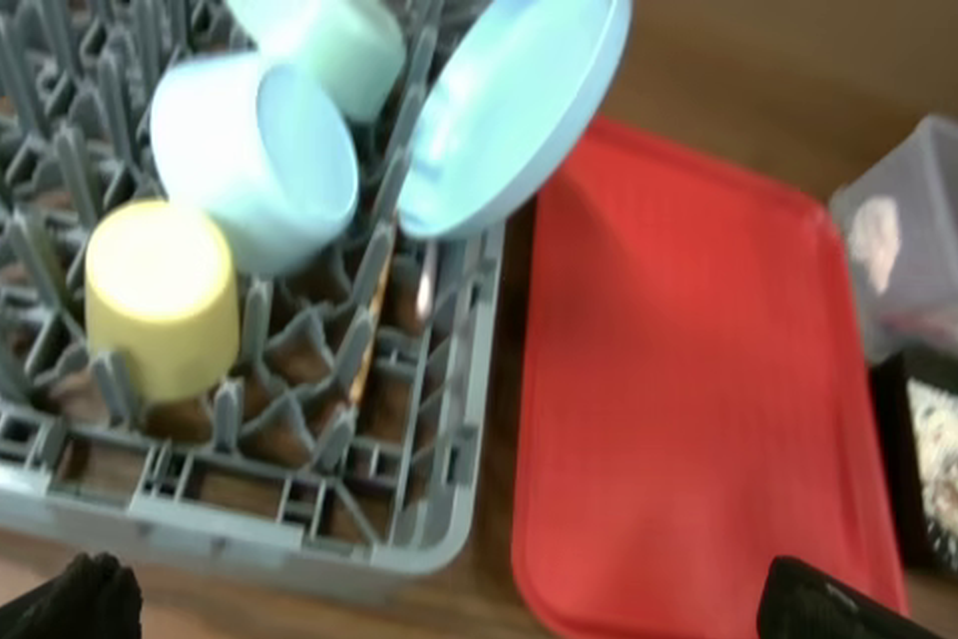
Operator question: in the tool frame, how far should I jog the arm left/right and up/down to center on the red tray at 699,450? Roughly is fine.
18 centimeters to the right, 18 centimeters down

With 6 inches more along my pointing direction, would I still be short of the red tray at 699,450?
Yep

